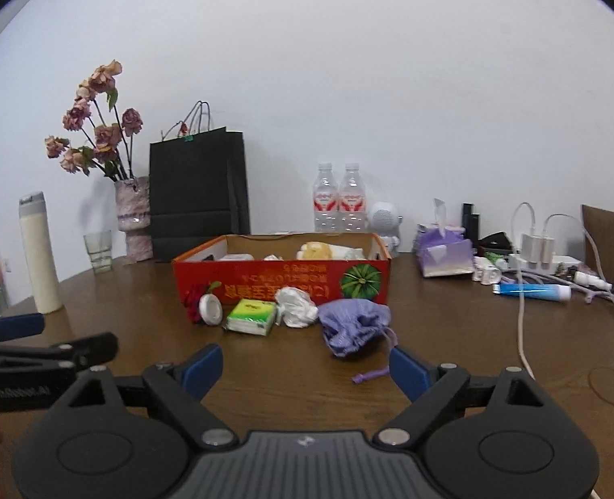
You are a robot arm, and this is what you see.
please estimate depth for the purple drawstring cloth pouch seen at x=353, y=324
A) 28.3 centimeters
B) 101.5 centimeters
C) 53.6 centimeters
A)
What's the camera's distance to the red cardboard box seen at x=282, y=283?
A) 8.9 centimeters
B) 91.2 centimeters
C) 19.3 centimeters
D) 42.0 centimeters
D)
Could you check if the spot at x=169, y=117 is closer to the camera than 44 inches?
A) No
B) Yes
B)
